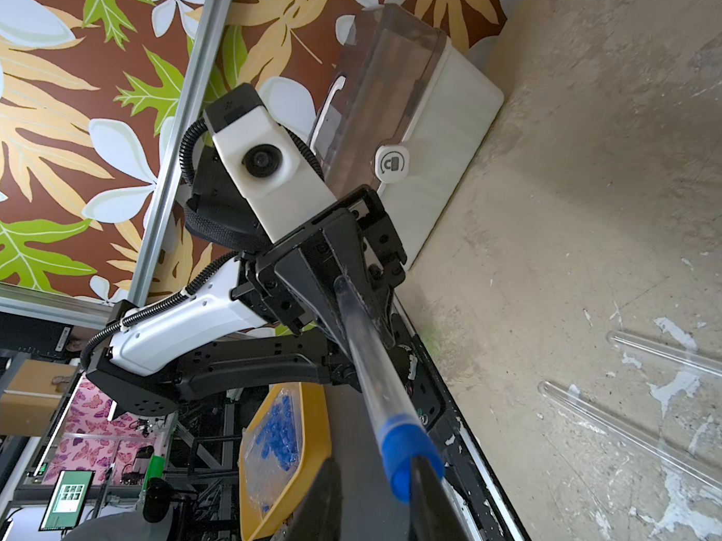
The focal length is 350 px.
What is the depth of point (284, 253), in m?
0.22
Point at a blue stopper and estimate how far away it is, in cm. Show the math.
Location: (406, 442)
Edges: (386, 474), (433, 444)
Size in pixels = √((433 − 386)² + (474 − 444)²) = 56 px
Real size ≈ 1.5 cm
Distance = focal length × real size / size in pixels = 350 × 1.5 / 56 = 9.4 cm
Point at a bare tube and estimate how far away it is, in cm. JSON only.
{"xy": [718, 479], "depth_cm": 24.5}
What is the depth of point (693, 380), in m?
0.27
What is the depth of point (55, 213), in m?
0.57
